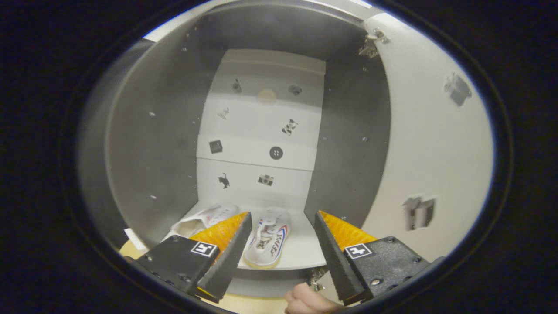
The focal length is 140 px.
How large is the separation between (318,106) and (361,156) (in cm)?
25.7

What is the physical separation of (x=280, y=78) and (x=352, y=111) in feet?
0.847

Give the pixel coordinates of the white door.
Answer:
[427, 144]

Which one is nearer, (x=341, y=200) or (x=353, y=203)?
(x=353, y=203)

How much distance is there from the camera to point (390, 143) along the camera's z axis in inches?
5.35

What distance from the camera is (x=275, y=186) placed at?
39.1cm

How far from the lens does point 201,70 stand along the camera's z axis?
23.4 centimetres

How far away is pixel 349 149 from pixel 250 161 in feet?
0.826

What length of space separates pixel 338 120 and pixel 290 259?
33.9 centimetres

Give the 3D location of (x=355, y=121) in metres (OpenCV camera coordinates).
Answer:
(0.129, -0.077, 0.219)

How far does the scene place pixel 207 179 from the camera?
1.188 ft

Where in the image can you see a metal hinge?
(370, 43)

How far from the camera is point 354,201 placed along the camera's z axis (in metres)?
0.193

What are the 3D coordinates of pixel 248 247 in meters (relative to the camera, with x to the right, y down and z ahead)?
(-0.063, 0.187, 0.201)

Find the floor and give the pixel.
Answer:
(257, 302)

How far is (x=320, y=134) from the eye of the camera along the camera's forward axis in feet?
1.228

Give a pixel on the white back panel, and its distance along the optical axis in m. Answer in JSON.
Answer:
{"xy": [261, 121], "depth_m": 0.367}

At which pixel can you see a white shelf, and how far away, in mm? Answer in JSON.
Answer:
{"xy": [300, 250], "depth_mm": 222}

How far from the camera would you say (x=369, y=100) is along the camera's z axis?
17.6cm

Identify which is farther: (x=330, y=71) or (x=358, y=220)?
(x=330, y=71)

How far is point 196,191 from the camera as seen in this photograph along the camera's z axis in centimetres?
35.6

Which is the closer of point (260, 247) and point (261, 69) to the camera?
point (260, 247)

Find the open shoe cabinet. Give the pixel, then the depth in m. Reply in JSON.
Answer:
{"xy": [348, 144], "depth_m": 0.236}
